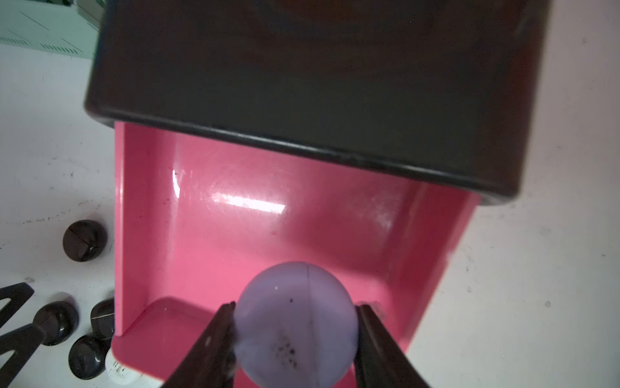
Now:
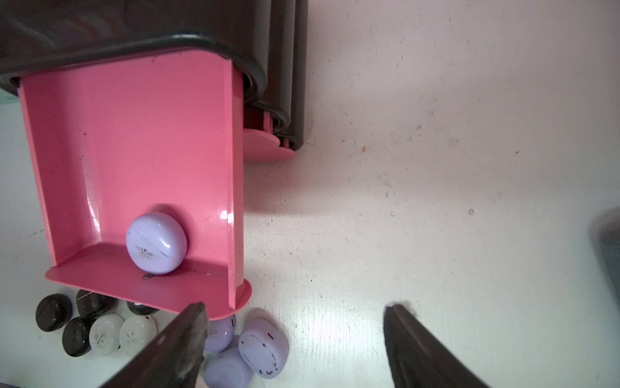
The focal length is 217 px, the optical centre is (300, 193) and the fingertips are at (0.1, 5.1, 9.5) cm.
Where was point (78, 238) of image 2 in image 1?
[145, 295]
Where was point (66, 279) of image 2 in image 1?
[131, 353]
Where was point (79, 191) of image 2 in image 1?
[155, 242]
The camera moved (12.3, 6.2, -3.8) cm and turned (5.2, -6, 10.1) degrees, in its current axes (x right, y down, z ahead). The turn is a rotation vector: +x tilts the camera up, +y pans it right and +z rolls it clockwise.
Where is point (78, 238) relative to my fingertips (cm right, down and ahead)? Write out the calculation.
Match in image 1: (145, 295)
Lens distortion: small
With the camera's turn undone = (145, 295) rotated by (-5.2, 6, -10.1) degrees = (191, 337)
Parallax in x = 191 − 78 = 113 px
Pixels from centre = 191 − 300 = -109 px
Depth = (focal length × move right − pixels from centre × move ahead) / parallax = (217 × 12.3 − (-109) × (-3.8)) / 113 = (2669.1 − 414.2) / 113 = 2254.9 / 113 = 20.0 cm
Right of the camera ≈ -20.4 cm
Down from the camera ≈ 3.9 cm
From the fingertips = (right, down, depth) − fingertips = (-20.4, 3.9, 20.0) − (0.1, 5.1, 9.5) = (-20.5, -1.2, 10.5) cm
Would the fingertips close on that exact spot? no
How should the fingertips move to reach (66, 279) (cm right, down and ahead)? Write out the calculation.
Match in image 1: (131, 353)
Lens distortion: small
With the camera's turn undone = (131, 353) rotated by (-5.2, 6, -10.1) degrees = (185, 399)
Parallax in y = 399 − 279 = 120 px
Pixels from centre = 399 − 193 = 206 px
Depth = (focal length × move down − pixels from centre × move ahead) / parallax = (217 × 6.2 − 206 × (-3.8)) / 120 = (1345.4 − (-782.8)) / 120 = 2128.2 / 120 = 17.7 cm
Right of the camera ≈ -19.1 cm
Down from the camera ≈ 6.6 cm
From the fingertips = (right, down, depth) − fingertips = (-19.1, 6.6, 17.7) − (0.1, 5.1, 9.5) = (-19.2, 1.5, 8.2) cm
Would the fingertips close on that exact spot? no
